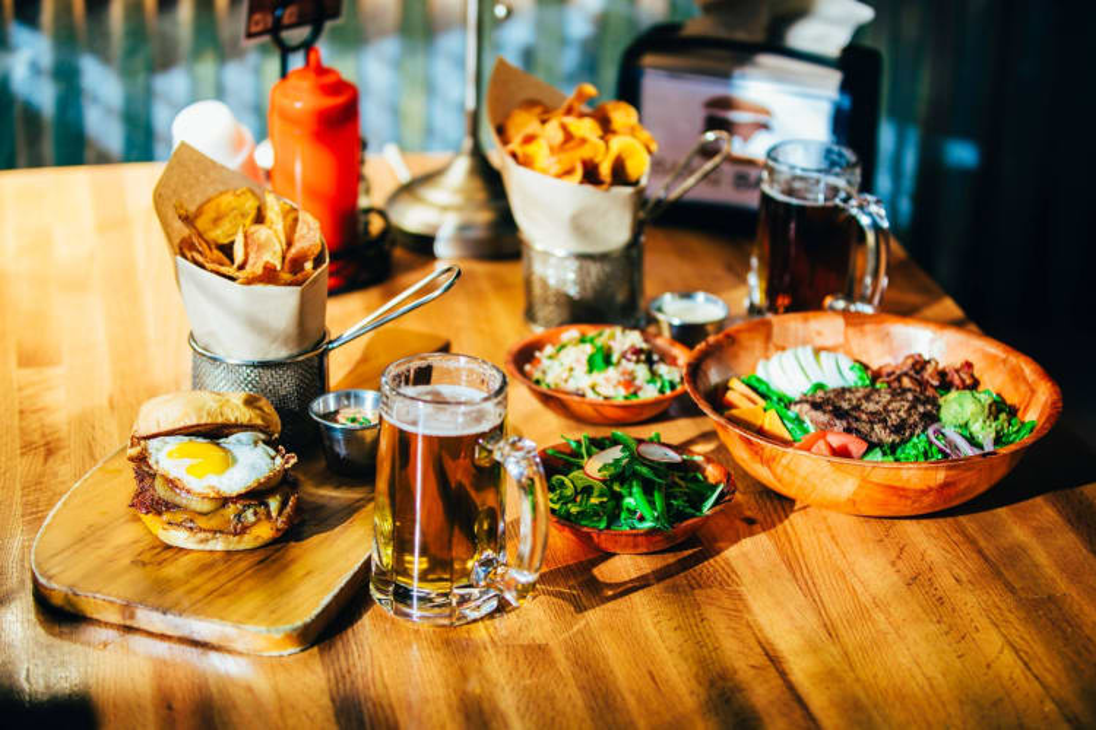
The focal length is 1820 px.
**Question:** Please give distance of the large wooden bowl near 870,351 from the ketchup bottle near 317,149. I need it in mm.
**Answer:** 419 mm

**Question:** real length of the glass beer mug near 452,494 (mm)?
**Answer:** 145 mm

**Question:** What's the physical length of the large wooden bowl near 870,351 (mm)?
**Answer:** 229 mm

